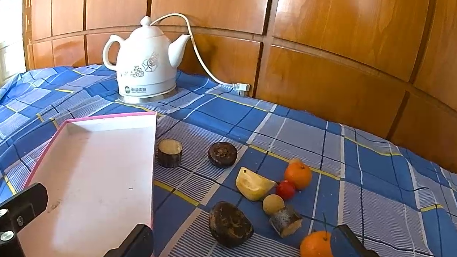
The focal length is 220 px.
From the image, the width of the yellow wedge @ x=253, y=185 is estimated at 4.6 centimetres.
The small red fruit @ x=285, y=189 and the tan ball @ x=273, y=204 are 3.6 centimetres apart.
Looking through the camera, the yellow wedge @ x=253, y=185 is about 27.1 centimetres away.
